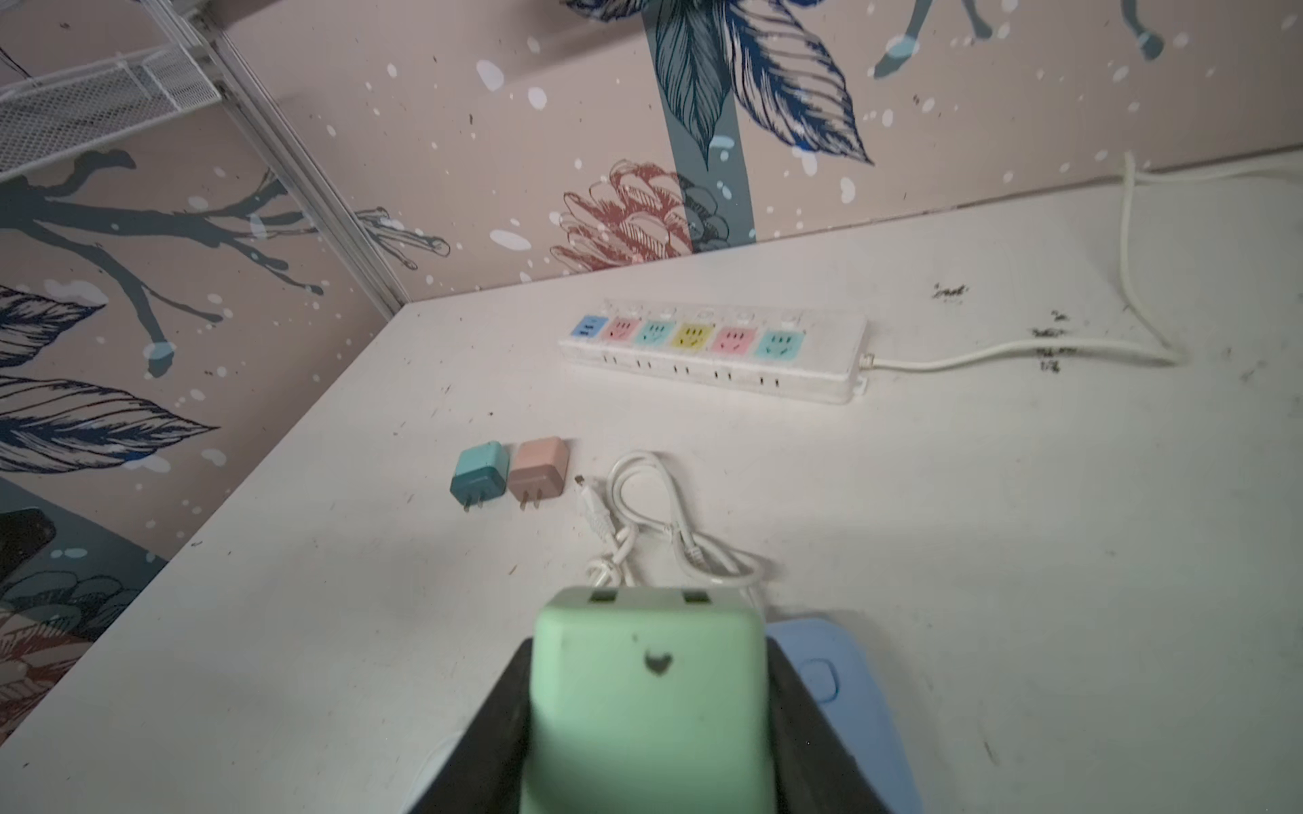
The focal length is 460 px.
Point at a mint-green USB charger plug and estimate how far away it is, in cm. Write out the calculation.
Position in the image: (649, 673)
Edges: (530, 700), (767, 700)
Span in pixels = 767 − 530 = 237 px
Real span ≈ 3.9 cm
Depth = focal length × real span / span in pixels = 460 × 3.9 / 237 = 7.6 cm
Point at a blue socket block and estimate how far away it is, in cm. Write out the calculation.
Position in the image: (482, 464)
Edges: (467, 448), (491, 499)
Span in pixels = √((491 − 467)² + (499 − 448)²) = 56 px
Real span ≈ 5.0 cm
Depth = focal length × real span / span in pixels = 460 × 5.0 / 56 = 41.1 cm
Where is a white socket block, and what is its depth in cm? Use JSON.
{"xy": [780, 351], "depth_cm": 38.1}
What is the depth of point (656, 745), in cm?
7.2
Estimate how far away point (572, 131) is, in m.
0.584
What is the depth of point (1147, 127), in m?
0.448
